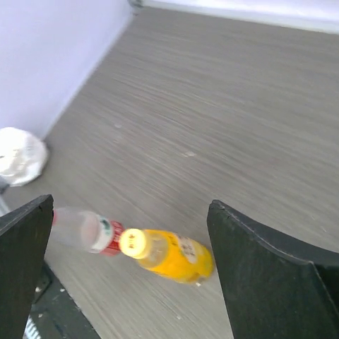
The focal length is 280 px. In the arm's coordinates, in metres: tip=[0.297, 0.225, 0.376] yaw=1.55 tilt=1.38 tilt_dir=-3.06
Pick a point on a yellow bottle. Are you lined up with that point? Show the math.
Yellow bottle: at (179, 256)
Spot straight below the gripper: (240, 275)
Offset right in the image ≈ -0.048 m
Offset up in the image ≈ 0.011 m
Image right, in the arm's axes = (cos(yaw), sin(yaw)) = (cos(1.55), sin(1.55)) = (0.021, 1.000)
Image up, in the arm's axes = (-sin(yaw), cos(yaw)) = (-1.000, 0.021)
Move = offset right * image right + offset up * image up = -0.048 * (0.021, 1.000) + 0.011 * (-1.000, 0.021) = (-0.012, -0.048) m
Goal = tip + move = (0.297, 0.225) + (-0.012, -0.048) = (0.285, 0.177) m
Distance to move = sqrt((-0.012)^2 + (-0.048)^2) = 0.049 m
Lined up (within 0.02 m)? 0.049 >= 0.02, so no
